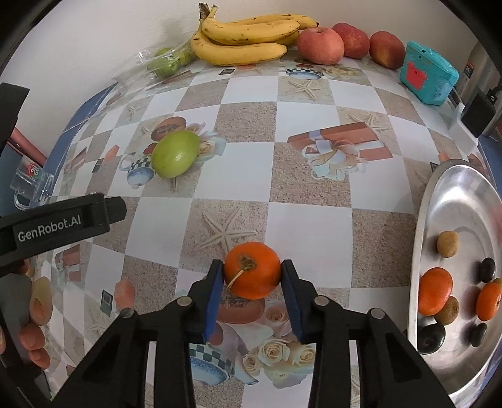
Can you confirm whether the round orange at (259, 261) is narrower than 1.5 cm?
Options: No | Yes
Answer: No
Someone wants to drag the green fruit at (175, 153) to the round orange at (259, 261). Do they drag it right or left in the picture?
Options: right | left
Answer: right
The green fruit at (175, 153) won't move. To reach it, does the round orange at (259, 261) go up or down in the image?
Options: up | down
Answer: up
